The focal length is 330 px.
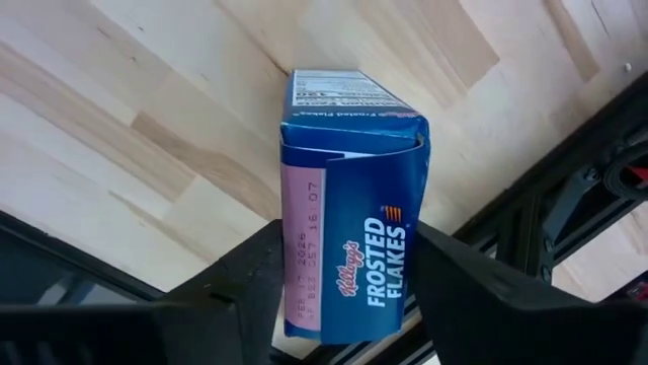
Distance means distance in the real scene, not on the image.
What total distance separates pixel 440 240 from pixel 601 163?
192 mm

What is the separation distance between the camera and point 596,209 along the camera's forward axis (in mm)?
224

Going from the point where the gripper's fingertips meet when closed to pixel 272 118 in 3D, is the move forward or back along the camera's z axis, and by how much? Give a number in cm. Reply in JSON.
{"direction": "forward", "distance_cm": 8.9}

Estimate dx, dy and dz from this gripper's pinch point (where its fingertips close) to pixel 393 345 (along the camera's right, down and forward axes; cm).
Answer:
(5.2, 12.6, 17.7)

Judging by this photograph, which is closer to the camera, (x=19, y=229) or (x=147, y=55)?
(x=147, y=55)

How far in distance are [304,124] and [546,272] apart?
0.632 feet

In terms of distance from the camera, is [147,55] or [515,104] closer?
[147,55]

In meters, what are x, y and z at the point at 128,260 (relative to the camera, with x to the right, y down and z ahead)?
(-0.138, 0.057, 0.232)

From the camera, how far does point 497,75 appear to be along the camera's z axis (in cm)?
19.9

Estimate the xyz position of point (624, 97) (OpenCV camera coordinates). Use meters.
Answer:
(0.194, -0.052, 0.209)

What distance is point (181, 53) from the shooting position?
0.582 ft

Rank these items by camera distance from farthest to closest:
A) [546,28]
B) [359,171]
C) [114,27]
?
[546,28]
[114,27]
[359,171]

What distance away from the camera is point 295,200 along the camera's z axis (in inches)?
3.53

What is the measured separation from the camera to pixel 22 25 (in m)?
0.165

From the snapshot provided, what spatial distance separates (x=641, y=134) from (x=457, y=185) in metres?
0.110

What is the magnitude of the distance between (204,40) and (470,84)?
6.18 inches

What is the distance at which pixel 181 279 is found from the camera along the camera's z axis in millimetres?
245

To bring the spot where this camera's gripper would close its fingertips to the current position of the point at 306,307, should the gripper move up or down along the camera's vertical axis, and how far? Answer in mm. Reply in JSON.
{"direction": "down", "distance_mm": 20}

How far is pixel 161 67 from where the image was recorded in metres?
0.180

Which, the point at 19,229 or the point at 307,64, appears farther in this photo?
the point at 19,229

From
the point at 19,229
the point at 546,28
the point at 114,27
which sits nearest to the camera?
the point at 114,27

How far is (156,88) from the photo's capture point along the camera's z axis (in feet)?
0.604

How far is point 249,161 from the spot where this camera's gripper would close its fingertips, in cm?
11.8

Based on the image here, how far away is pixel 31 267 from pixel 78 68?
5.54 inches

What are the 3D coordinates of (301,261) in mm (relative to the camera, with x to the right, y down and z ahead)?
(-6, 23, 95)

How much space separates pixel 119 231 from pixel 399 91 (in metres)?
0.205

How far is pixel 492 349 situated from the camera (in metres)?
0.062
